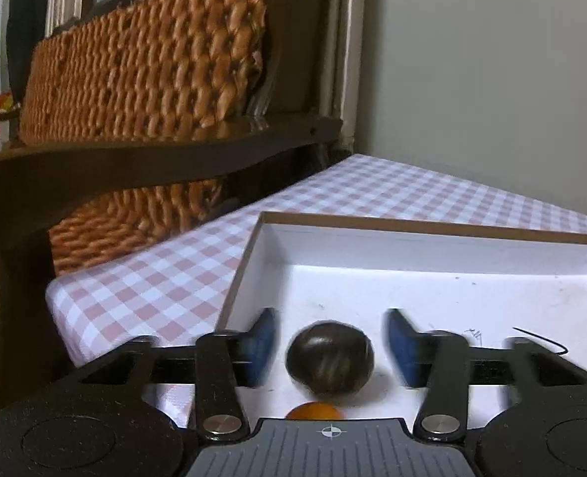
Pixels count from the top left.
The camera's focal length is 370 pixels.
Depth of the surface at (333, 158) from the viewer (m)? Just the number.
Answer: 0.665
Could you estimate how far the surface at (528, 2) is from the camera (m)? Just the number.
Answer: 0.407
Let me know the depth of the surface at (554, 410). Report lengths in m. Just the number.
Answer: 0.054
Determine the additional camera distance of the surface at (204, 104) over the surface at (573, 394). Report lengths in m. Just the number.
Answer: 0.518
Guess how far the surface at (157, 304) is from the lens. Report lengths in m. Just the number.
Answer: 0.252
